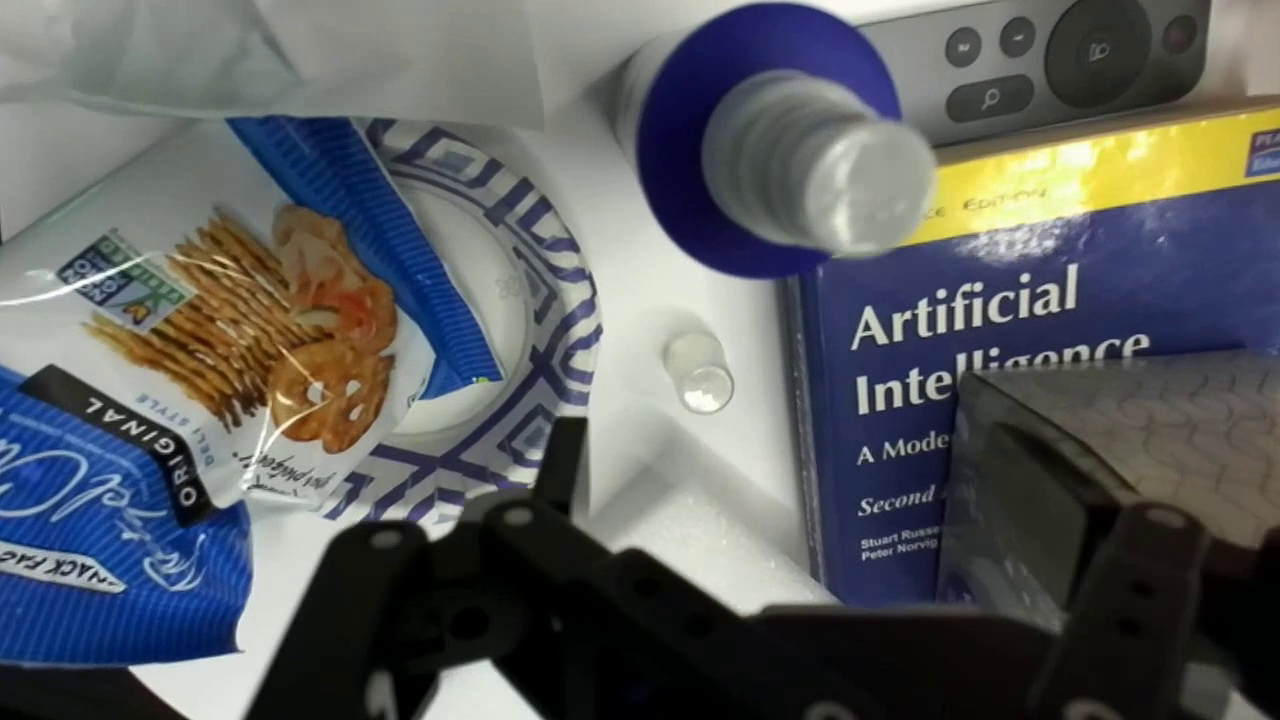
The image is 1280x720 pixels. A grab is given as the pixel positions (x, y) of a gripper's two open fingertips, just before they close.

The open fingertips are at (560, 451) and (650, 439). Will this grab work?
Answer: No

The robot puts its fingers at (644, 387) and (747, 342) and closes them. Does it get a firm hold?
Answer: Yes

